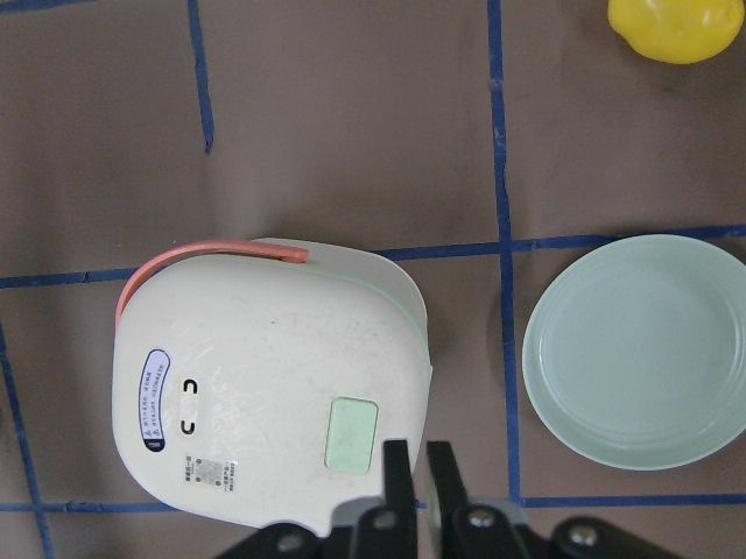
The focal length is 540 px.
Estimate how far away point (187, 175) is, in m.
0.472
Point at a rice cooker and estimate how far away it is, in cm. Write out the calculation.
Position in the image: (268, 373)
Edges: (113, 361), (427, 404)
Apparent size = √((427 − 113)² + (404 − 361)²) = 317 px
Real size ≈ 18.3 cm
Depth = focal length × real size ÷ apparent size = 540 × 18.3 ÷ 317 = 31.2 cm
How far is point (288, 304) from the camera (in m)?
0.294
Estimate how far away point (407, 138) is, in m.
0.444
